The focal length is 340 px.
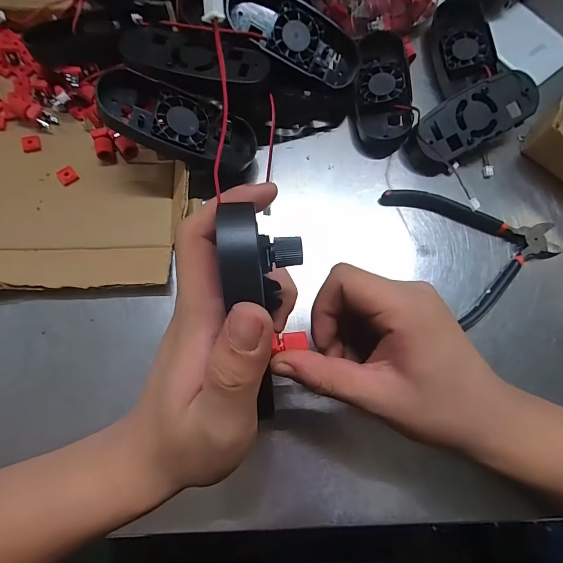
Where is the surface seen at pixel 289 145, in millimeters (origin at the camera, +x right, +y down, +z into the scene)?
(7, -123, 304)

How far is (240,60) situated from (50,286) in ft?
0.737

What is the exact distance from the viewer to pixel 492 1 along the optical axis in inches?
13.06

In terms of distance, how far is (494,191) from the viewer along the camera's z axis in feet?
0.990

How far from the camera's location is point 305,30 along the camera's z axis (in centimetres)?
27.8

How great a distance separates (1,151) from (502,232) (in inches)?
16.72

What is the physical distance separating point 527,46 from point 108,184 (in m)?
0.422

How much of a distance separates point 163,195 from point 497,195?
29.1 centimetres

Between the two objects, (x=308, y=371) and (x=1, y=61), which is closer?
(x=308, y=371)

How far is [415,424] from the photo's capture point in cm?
17.6

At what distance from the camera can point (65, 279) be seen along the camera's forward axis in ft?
0.814

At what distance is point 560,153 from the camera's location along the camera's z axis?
0.280 metres

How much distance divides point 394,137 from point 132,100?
21.6cm

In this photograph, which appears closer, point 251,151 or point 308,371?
point 308,371

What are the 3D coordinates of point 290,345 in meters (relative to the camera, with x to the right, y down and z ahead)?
(0.005, 0.035, 0.186)

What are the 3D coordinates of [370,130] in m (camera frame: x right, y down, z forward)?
(0.080, -0.137, 0.306)

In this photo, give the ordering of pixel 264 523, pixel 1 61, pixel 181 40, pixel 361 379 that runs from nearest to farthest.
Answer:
pixel 361 379 → pixel 264 523 → pixel 181 40 → pixel 1 61

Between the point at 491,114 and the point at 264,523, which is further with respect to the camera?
the point at 491,114

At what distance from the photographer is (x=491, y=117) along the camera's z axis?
0.292m

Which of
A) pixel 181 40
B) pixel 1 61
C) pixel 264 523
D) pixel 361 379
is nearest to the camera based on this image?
pixel 361 379

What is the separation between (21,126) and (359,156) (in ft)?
0.969

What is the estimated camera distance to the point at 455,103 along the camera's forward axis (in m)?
0.290

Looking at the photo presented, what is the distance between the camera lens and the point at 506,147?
0.313m
